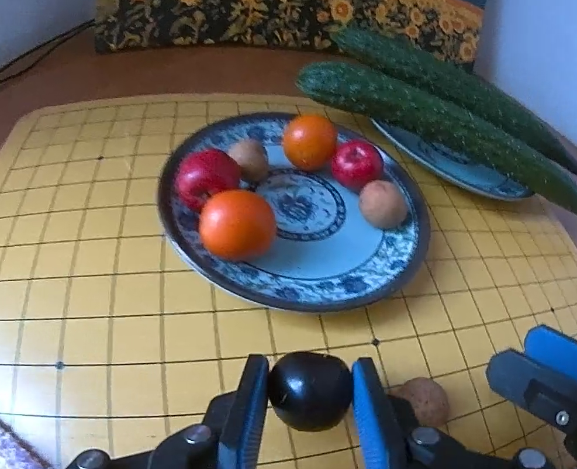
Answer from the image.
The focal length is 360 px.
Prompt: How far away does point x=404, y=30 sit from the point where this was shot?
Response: 15.2 inches.

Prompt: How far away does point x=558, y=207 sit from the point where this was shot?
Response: 11.0 inches.

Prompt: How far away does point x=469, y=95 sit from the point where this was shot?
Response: 10.9 inches.

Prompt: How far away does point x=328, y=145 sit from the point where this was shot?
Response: 8.0 inches.

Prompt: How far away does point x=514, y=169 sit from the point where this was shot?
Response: 8.8 inches.

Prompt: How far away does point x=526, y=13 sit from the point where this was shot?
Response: 15.1 inches.

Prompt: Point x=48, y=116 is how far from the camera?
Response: 9.0 inches.

